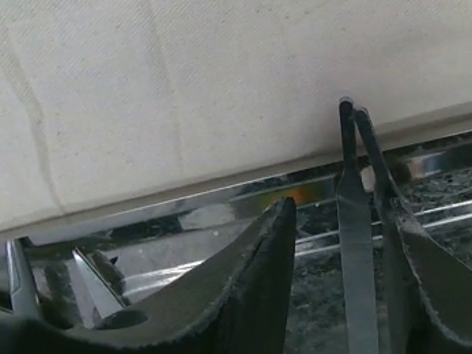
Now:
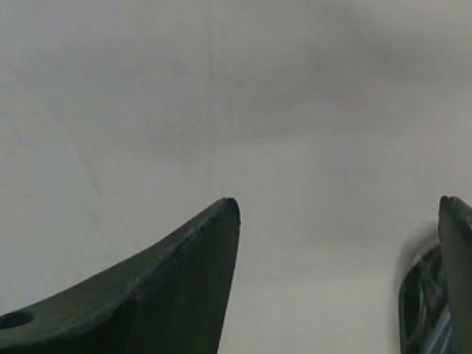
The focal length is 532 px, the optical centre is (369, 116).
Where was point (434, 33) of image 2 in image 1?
out of view
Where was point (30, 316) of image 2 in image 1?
on the gripper
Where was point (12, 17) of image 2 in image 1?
out of view
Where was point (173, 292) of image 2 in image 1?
on the gripper
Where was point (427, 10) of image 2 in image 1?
out of view
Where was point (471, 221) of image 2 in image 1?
on the gripper
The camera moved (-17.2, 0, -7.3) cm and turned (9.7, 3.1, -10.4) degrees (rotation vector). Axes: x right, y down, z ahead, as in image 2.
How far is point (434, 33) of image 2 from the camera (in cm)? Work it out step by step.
Match in image 1: out of view, so can't triangulate
Estimated depth: about 19.4 cm
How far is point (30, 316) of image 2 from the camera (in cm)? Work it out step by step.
Match in image 1: it moves with the camera, so can't triangulate
Estimated depth: about 7.2 cm
